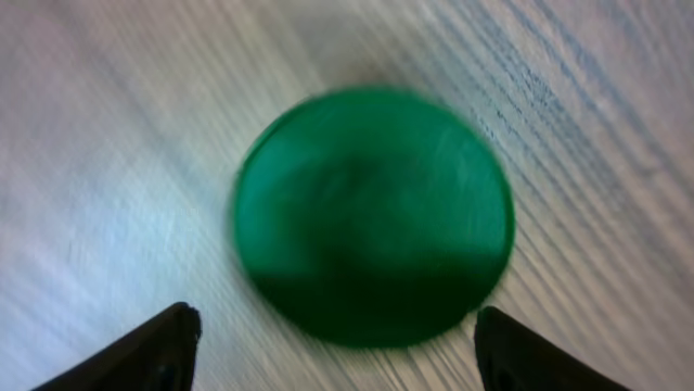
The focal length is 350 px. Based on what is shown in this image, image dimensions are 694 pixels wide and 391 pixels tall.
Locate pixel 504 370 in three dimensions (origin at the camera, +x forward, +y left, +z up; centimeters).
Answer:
(7.9, -3.6, -4.0)

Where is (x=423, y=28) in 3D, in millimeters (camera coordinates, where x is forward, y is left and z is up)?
(147, -33, 69)

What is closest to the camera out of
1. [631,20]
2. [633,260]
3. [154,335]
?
[154,335]

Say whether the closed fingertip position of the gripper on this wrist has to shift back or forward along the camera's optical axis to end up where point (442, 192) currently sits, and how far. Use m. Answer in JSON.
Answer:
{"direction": "back", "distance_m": 0.017}

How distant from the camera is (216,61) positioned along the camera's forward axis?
0.506 feet

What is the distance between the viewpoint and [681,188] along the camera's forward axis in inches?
6.16

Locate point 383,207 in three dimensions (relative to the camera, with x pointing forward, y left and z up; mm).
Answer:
(79, -9, -3)

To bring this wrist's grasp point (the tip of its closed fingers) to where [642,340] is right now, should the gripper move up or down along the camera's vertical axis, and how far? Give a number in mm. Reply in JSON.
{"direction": "down", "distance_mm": 38}

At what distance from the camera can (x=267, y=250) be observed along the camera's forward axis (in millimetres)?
84

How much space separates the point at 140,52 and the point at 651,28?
217mm

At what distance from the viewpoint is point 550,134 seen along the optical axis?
0.154 meters

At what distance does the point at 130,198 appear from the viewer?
0.171 m

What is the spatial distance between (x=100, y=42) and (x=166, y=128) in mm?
46

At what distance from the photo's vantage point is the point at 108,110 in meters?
0.161

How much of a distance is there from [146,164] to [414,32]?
136mm

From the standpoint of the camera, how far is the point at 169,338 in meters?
0.080

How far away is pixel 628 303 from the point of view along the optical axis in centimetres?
16.9

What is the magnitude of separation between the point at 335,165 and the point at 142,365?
0.185 feet

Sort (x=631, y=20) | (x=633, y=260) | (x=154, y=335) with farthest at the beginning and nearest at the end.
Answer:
1. (x=633, y=260)
2. (x=631, y=20)
3. (x=154, y=335)

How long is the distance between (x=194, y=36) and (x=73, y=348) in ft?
0.589

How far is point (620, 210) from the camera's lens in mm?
160

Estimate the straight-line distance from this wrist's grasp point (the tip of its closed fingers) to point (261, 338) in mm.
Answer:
107

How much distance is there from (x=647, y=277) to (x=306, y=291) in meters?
0.175

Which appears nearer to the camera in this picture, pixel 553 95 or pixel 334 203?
pixel 334 203

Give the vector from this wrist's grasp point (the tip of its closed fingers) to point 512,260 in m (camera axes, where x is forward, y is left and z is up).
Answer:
(0.073, -0.081, 0.003)

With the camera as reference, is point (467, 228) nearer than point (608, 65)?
Yes
